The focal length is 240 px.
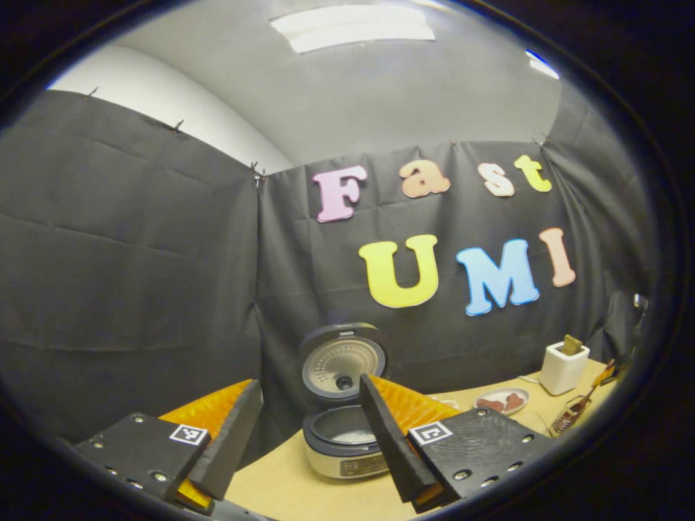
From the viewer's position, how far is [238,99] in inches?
74.88

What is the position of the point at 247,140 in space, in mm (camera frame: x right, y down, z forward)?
(-1116, -1636, 2216)

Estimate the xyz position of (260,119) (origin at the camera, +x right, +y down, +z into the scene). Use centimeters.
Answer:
(-103.6, -211.0, 234.0)

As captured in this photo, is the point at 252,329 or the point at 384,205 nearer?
the point at 252,329

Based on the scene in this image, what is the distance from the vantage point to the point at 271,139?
2750 millimetres

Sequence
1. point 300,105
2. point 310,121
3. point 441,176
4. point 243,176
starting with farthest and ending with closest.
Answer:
point 310,121 > point 300,105 > point 243,176 > point 441,176

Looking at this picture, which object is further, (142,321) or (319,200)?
(319,200)

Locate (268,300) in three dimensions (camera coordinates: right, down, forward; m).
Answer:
(-0.390, 0.231, 1.093)

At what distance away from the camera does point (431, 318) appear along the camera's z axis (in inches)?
36.14

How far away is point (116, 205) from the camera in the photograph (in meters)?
0.483

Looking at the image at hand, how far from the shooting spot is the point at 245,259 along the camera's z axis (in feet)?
3.658

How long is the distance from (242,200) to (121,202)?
736 millimetres

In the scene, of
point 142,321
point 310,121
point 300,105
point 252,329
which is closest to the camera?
point 142,321

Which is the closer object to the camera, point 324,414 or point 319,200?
point 324,414

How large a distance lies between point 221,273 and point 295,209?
0.584 meters

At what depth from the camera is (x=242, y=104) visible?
2.003 m

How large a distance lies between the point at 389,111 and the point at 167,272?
2897 millimetres

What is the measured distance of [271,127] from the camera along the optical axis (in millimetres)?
2518

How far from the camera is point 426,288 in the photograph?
0.947 metres

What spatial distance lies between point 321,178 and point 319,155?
2.268 m

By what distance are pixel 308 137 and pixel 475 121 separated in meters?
2.309

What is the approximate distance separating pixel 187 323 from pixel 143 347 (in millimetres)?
227

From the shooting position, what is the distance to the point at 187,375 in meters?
0.614
